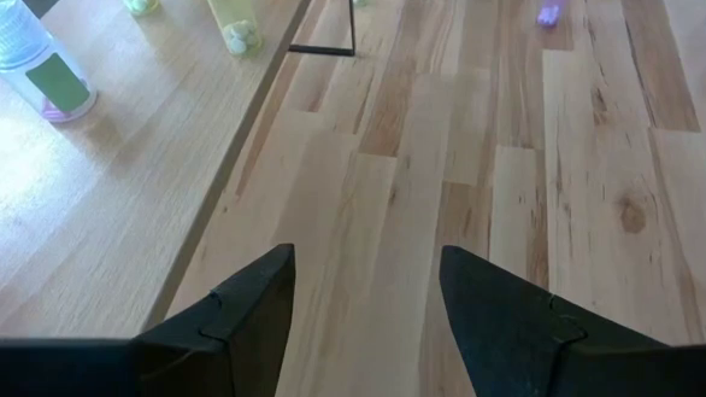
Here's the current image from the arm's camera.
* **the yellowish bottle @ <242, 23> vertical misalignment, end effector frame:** 7 cm up.
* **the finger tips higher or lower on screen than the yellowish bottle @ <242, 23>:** Lower.
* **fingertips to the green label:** 16 cm to the left / 4 cm up / 12 cm forward.
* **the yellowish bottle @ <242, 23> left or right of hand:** Left.
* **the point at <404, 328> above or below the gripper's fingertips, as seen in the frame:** Below.
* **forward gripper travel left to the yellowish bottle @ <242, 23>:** 17 cm.
